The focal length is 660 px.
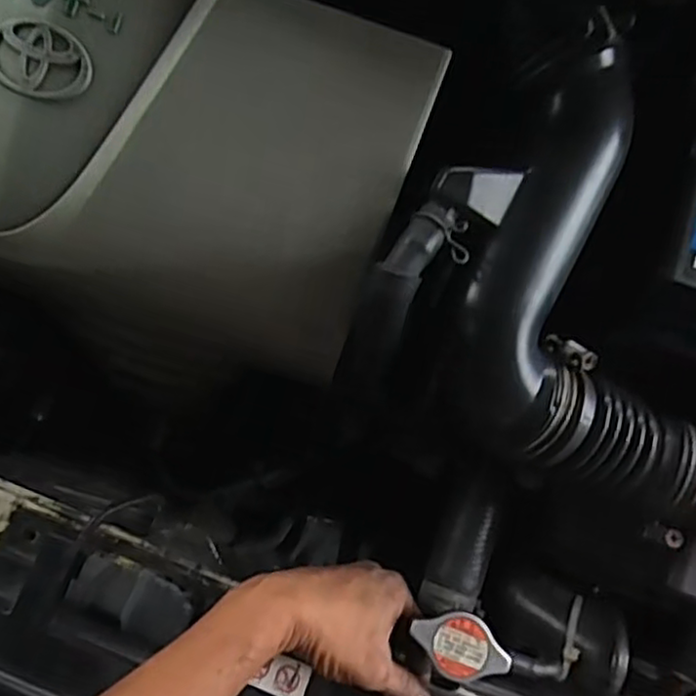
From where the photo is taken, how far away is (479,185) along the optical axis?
387mm

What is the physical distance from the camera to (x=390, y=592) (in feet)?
1.544

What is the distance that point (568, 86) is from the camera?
411mm

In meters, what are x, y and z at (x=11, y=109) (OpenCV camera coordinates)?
(-0.211, -0.151, 0.390)

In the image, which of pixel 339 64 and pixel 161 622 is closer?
pixel 339 64

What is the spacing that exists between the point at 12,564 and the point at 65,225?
25.9 centimetres

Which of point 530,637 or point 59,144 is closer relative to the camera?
point 59,144

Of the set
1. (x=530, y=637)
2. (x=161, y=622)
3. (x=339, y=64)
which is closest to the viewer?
(x=339, y=64)

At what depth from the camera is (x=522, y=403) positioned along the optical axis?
40.1 cm

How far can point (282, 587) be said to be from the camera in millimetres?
441

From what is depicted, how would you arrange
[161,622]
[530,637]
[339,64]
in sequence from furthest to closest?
[530,637], [161,622], [339,64]

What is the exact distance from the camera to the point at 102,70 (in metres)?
0.388

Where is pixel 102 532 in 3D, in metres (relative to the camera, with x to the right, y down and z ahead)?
(-0.185, 0.136, 0.487)

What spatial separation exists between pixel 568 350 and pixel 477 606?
8.73 inches

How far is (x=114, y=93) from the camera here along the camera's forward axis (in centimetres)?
39.1

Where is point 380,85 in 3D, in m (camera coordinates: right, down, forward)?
(0.018, -0.155, 0.385)

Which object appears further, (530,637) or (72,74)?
(530,637)

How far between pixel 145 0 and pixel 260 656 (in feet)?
1.321

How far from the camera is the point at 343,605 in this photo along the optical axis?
44.4 centimetres

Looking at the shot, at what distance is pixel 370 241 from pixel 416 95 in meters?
0.089

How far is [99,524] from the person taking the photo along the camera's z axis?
488mm

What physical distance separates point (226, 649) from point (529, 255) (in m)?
0.292

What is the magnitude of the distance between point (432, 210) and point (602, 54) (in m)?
0.143
